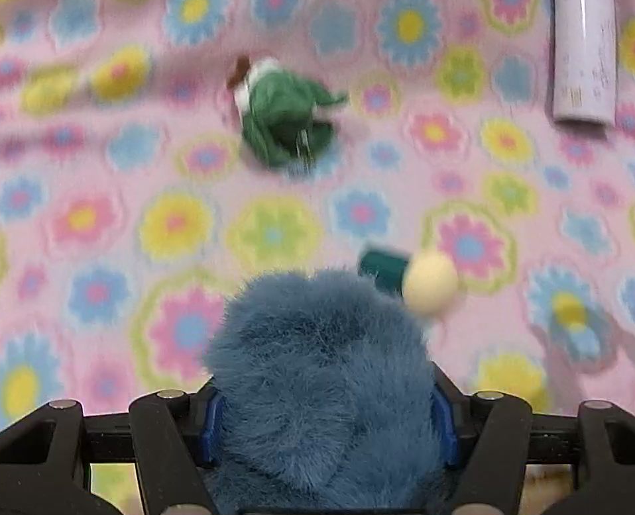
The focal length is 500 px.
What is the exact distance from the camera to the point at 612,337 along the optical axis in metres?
0.273

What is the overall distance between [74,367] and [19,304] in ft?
0.202

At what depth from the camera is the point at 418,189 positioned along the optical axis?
1.181ft

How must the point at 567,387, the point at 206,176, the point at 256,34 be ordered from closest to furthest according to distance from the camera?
the point at 567,387 → the point at 206,176 → the point at 256,34

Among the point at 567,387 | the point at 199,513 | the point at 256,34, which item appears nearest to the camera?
the point at 199,513

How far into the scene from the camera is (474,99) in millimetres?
430

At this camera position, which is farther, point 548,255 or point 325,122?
point 325,122

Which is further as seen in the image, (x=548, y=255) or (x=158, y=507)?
(x=548, y=255)

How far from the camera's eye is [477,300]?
0.289m

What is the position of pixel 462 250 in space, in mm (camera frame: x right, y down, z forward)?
(96, -5, 318)

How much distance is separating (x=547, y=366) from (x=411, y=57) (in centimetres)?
29.3

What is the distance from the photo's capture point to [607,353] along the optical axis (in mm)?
266

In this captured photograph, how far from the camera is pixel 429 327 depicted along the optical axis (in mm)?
274

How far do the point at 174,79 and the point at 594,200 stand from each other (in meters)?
0.364

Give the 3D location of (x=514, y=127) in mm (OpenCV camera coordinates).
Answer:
(180, -120, 419)

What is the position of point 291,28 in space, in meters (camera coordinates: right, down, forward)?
(-0.023, -0.195, 0.391)

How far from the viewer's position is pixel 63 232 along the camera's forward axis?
305 mm

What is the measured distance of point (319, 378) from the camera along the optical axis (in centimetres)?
11.3

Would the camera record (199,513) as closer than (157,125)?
Yes

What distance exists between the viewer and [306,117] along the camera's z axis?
1.150 feet

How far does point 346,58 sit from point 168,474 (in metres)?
0.401

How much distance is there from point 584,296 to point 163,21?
0.397 meters

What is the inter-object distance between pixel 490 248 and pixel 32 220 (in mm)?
319
